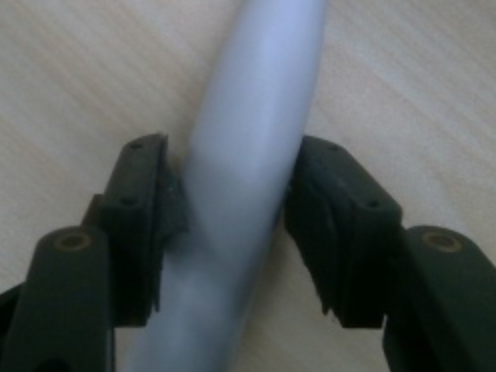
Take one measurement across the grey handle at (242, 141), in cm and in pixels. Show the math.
True size ≈ 2.1 cm
Endpoints: (195, 128), (295, 157)
Apparent size = √((295 - 195)² + (157 - 128)²) = 104 px
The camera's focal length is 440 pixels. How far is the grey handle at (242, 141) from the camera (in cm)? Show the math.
Depth = focal length × true size / apparent size = 440 × 2.1 / 104 = 8.9 cm
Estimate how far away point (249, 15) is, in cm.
10.4
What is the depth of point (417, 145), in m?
0.117
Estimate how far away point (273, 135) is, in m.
0.085
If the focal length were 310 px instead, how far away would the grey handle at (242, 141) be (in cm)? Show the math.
Depth = focal length × true size / apparent size = 310 × 2.1 / 104 = 6.3 cm
